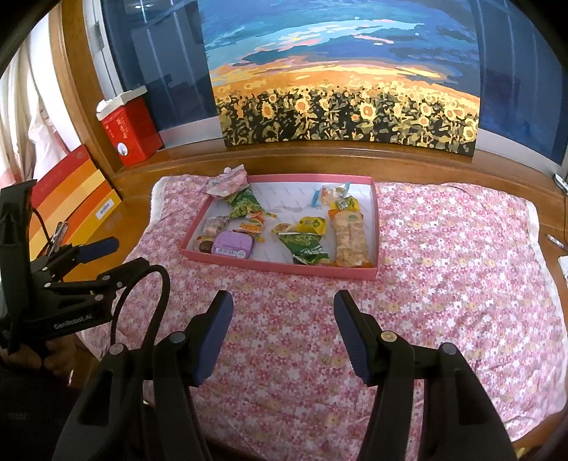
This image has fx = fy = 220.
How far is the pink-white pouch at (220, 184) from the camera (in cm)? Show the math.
Real size ≈ 7.2 cm
Edge pixels: (205, 191), (246, 173)
Apparent size = sqrt((246 - 205)^2 + (191 - 173)^2) = 45 px
Depth = focal length * real size / apparent size = 220 * 7.2 / 45 = 35.2 cm
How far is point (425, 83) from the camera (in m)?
0.23
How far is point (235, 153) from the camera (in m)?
0.39
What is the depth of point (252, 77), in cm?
30.2
